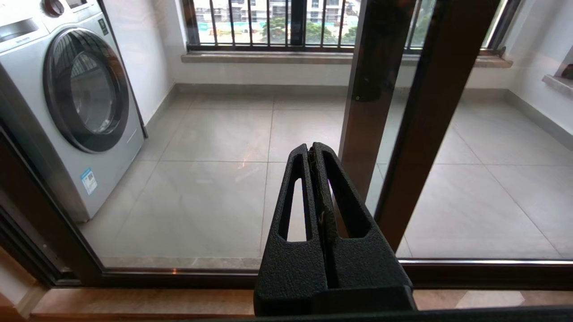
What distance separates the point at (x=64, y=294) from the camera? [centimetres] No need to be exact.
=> Around 101 centimetres.
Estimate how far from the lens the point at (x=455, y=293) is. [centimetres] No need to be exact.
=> Around 104 centimetres.
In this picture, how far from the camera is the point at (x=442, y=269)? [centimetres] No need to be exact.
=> Around 99 centimetres.
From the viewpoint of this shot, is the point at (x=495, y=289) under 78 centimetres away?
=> Nope.
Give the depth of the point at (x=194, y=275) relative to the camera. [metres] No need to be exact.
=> Around 1.02 metres.
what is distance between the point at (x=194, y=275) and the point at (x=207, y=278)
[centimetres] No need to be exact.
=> Around 5 centimetres.
